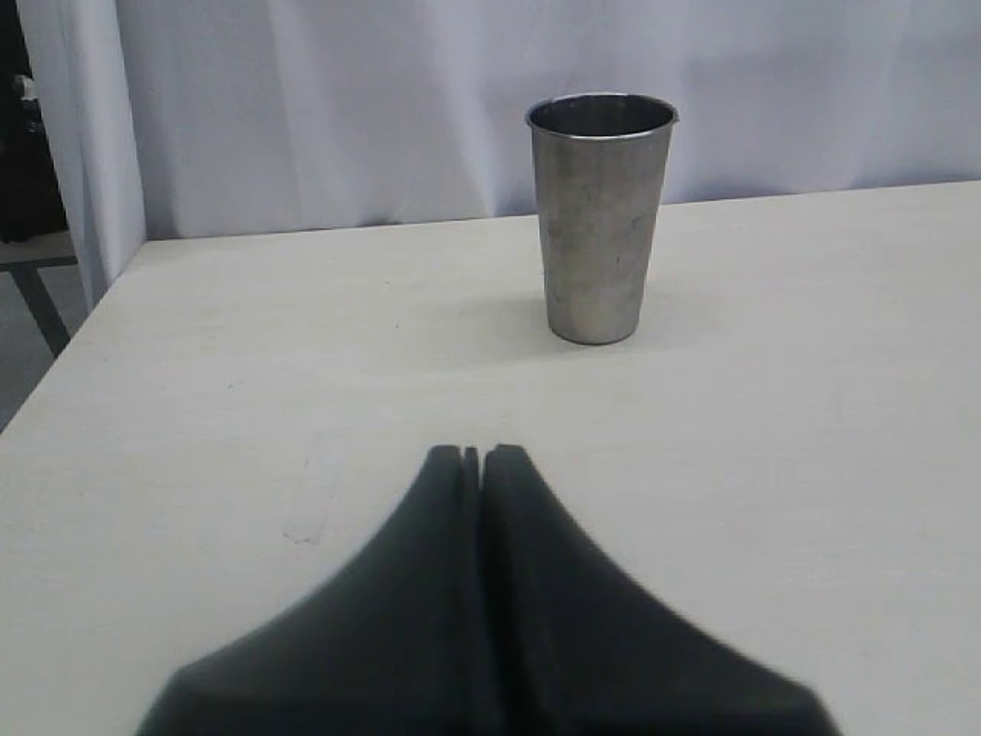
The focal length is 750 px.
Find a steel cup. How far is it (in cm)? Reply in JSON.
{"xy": [600, 216], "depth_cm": 43.9}
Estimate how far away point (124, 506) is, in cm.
39.1
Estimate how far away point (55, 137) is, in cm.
59.1
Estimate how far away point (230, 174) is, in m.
0.64
